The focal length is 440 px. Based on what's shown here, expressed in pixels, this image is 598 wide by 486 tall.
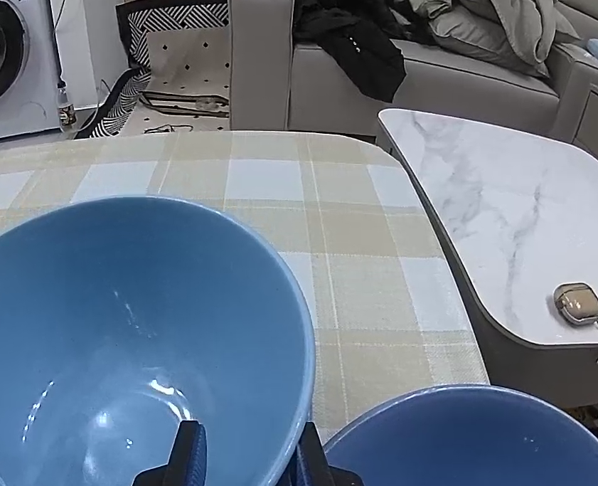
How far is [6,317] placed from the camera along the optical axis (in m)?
0.176

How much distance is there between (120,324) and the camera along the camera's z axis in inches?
8.02

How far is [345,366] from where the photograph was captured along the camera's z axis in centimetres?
28.7

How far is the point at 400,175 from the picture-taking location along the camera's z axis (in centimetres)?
49.6

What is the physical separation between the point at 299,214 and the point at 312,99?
3.840 feet

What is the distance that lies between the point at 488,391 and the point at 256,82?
142.8 centimetres

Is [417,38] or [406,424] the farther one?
[417,38]

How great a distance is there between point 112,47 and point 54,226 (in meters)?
1.973

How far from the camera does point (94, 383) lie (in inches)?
7.64

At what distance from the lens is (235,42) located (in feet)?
4.408

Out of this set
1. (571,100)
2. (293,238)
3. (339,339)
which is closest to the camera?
(339,339)

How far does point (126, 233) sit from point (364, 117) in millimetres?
1438

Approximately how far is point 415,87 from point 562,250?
3.323ft

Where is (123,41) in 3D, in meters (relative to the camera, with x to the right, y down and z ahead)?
(-0.838, -1.065, 1.927)

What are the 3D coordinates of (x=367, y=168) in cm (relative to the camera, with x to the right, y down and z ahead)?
(8.0, -8.6, 49.7)

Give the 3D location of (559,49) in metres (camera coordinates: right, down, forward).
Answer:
(1.066, -0.831, 1.414)

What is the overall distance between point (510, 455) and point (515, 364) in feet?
1.092

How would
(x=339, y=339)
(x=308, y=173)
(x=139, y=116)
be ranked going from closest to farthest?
(x=339, y=339) < (x=308, y=173) < (x=139, y=116)

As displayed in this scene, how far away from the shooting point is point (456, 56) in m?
1.518

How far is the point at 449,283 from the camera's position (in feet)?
1.186

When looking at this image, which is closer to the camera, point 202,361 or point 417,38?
point 202,361

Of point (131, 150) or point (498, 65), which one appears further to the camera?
point (498, 65)

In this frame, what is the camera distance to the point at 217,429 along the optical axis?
167 mm
